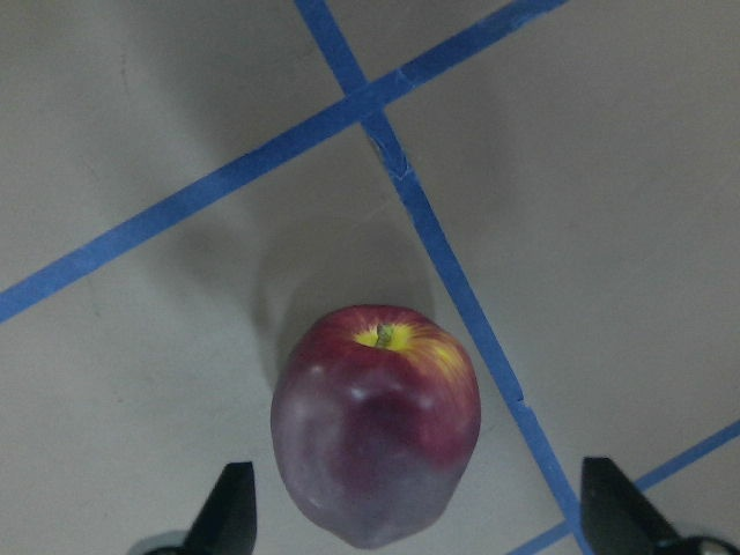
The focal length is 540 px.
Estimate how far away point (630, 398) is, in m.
0.265
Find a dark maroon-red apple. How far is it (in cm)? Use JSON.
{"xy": [376, 415], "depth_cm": 18.2}
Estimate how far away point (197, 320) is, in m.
0.218
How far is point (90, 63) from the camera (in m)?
0.185
